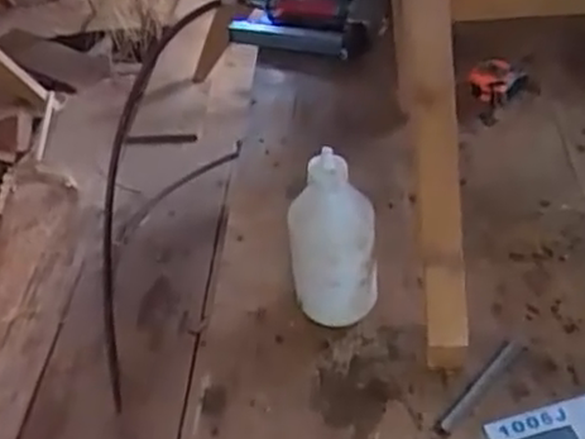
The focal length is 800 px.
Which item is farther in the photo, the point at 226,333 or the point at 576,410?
the point at 226,333

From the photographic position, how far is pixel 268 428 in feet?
2.162

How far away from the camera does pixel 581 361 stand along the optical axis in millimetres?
684

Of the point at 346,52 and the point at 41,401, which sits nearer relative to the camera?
the point at 346,52

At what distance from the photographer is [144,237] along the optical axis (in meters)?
1.990

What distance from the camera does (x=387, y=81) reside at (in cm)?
102.8

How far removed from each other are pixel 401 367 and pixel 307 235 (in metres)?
0.143

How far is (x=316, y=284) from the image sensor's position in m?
0.687

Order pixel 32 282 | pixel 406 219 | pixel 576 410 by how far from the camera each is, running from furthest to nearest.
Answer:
pixel 32 282, pixel 406 219, pixel 576 410

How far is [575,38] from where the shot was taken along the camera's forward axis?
109.6 centimetres

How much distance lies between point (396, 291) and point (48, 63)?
233.4 centimetres

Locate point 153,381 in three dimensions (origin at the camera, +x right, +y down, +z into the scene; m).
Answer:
(-0.291, 0.338, 1.701)

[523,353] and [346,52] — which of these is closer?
[523,353]

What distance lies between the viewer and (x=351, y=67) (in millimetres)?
1063

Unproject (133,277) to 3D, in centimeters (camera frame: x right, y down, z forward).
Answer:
(-37.5, 13.6, 190.4)

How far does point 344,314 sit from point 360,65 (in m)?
0.446

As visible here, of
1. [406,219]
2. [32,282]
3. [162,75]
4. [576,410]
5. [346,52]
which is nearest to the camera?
[576,410]

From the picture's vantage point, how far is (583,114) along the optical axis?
3.109ft

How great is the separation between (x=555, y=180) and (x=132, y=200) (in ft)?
4.842

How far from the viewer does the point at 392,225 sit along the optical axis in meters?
0.842

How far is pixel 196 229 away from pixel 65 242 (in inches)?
12.84

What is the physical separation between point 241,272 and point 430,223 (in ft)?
0.704

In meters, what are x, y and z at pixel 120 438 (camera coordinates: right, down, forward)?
(-0.349, 0.443, 1.651)
